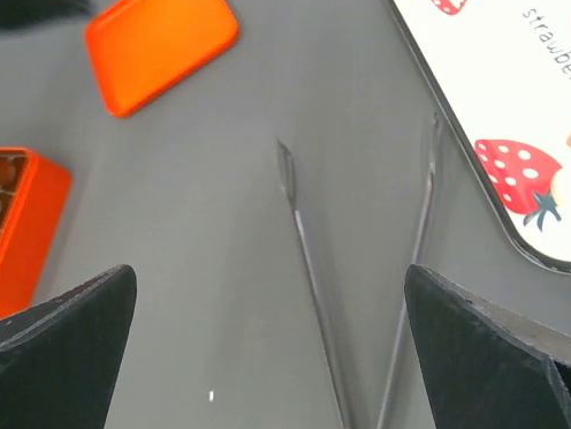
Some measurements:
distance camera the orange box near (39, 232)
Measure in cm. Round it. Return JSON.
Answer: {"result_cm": 49}
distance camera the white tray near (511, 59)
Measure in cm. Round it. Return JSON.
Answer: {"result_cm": 39}
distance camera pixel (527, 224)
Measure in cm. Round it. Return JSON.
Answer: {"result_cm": 33}
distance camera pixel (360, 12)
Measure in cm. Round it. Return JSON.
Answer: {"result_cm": 47}
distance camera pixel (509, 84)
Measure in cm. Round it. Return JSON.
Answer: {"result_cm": 38}
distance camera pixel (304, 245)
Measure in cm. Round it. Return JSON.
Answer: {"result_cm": 39}
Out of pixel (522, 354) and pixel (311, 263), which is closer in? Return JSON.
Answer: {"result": "pixel (522, 354)"}
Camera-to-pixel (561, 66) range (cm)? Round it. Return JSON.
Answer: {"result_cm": 37}
